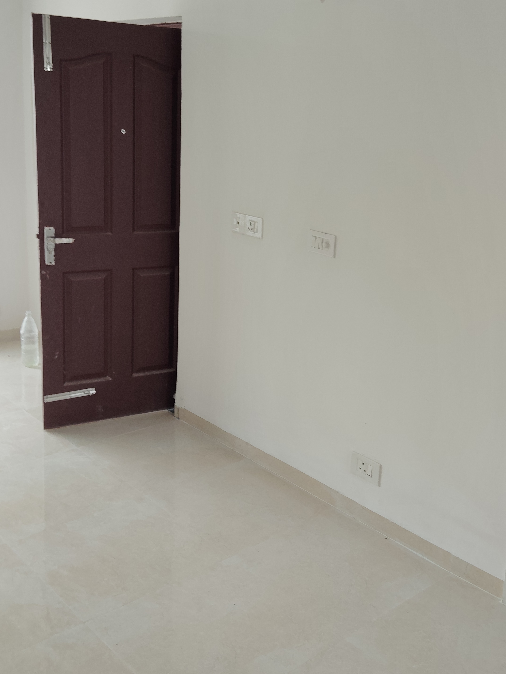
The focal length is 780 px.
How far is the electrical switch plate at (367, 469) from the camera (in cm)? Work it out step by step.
Edges: (352, 453), (379, 485)
True span ~ 17.4 cm
Span in the image = sqrt((379 - 352)**2 + (485 - 453)**2) = 42 px
Depth = focal length * true span / span in the image = 780 * 17.4 / 42 = 323.1 cm
